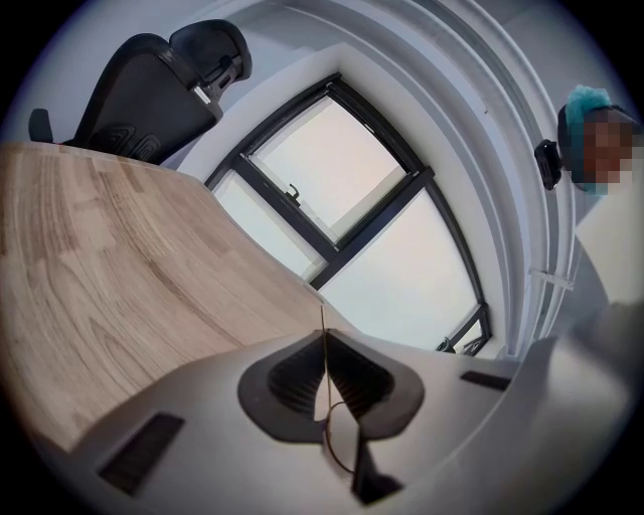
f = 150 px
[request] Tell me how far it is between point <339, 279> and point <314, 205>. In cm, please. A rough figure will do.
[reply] approx 51 cm
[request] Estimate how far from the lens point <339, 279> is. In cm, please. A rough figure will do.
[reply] 102 cm or so.
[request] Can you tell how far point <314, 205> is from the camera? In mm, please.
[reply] I'd estimate 897 mm.
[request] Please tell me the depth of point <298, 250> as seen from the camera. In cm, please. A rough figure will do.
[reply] 93 cm or so.
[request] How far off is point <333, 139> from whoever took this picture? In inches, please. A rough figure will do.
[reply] It's 31 in away.
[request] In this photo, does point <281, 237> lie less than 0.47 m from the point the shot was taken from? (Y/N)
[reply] N
